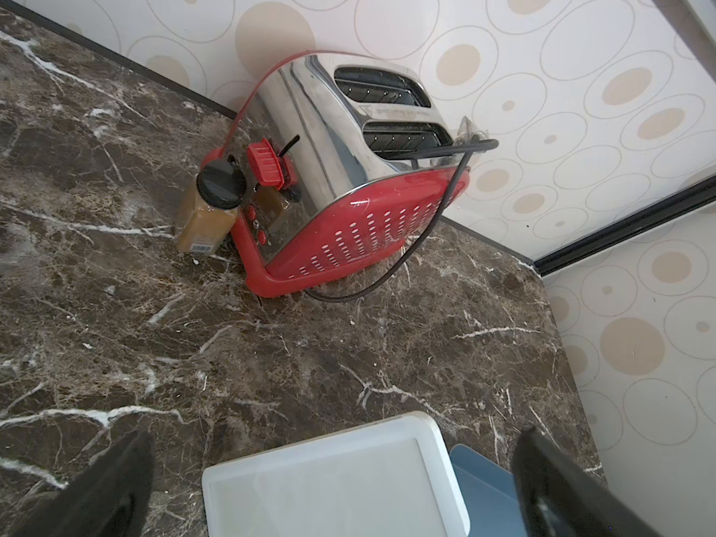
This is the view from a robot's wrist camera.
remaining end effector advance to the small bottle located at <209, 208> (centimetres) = 24
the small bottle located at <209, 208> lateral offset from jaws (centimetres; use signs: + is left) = +11
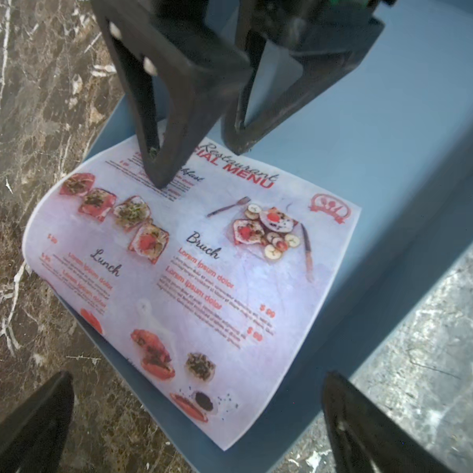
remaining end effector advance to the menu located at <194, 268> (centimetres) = 4
